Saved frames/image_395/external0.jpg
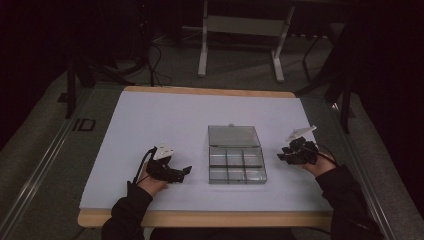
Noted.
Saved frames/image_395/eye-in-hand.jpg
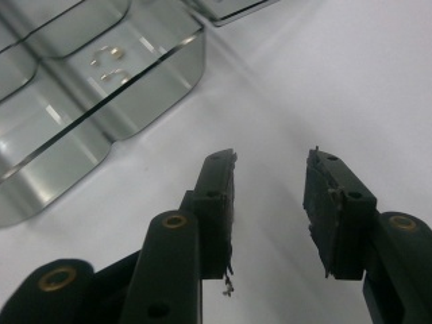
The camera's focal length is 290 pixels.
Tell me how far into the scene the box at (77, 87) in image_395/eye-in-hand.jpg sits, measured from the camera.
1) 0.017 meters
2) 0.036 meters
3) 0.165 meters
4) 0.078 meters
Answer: 3) 0.165 meters
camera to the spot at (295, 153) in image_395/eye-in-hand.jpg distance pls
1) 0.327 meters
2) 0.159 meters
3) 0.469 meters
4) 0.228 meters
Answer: 2) 0.159 meters
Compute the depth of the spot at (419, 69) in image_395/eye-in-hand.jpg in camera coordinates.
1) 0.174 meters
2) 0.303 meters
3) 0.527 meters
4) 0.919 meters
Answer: 1) 0.174 meters
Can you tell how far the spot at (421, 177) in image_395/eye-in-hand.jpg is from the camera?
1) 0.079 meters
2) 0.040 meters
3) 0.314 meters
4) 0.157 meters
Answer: 4) 0.157 meters
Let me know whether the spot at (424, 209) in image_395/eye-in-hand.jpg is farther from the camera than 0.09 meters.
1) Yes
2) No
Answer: 1) Yes
